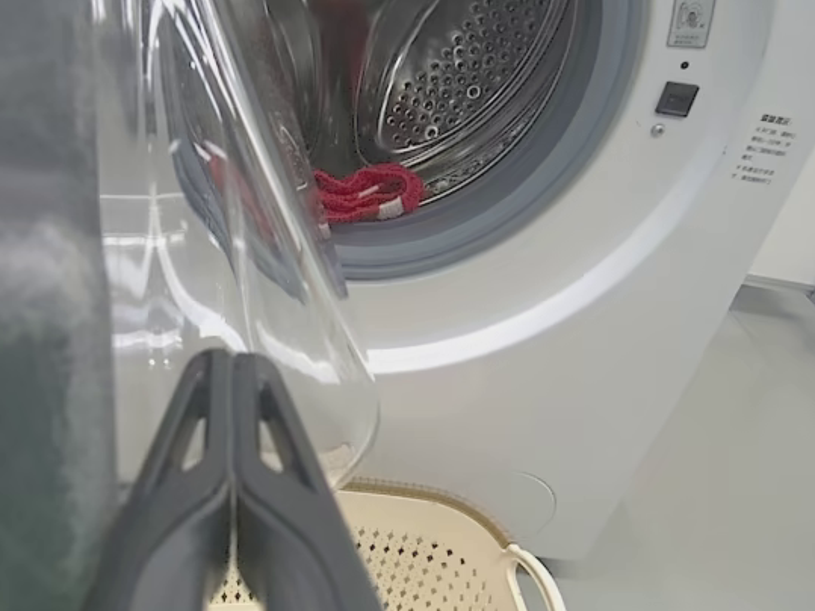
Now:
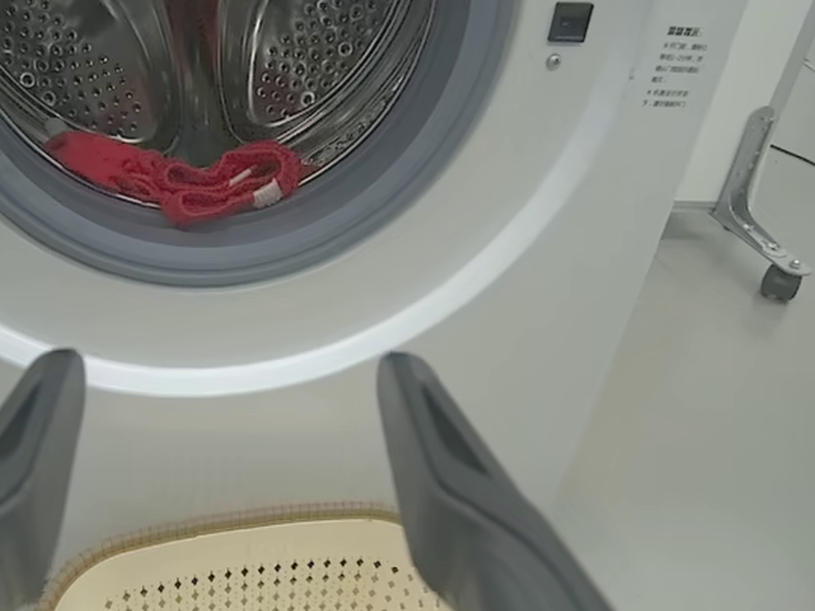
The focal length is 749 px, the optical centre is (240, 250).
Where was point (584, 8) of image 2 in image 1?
[690, 89]
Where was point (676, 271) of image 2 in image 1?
[765, 347]
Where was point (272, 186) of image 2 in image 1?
[396, 203]
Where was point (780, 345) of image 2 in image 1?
out of view
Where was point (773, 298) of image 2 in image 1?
out of view
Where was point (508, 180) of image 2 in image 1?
[604, 225]
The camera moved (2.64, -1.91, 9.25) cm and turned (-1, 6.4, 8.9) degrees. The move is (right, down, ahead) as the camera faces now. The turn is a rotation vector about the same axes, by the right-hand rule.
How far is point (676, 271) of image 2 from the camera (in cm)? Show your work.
In image 1: (765, 347)
Lens distortion: too large to triangulate
Estimated depth ~ 103.4 cm
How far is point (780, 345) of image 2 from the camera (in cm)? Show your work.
In image 1: out of view, so can't triangulate
Estimated depth ~ 90.6 cm
